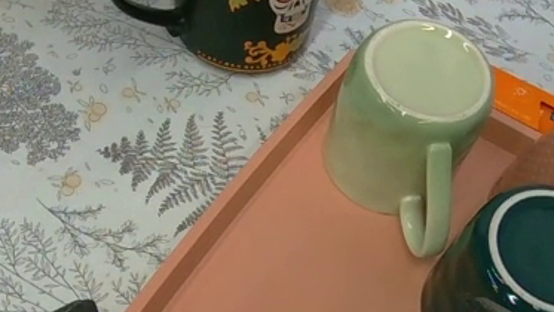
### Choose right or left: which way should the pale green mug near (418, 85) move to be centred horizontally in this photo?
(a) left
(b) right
a

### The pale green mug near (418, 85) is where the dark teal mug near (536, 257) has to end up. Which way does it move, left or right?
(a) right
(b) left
b

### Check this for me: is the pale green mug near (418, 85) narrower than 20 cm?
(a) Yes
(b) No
a

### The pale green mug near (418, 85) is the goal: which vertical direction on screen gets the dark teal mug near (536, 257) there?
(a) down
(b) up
b

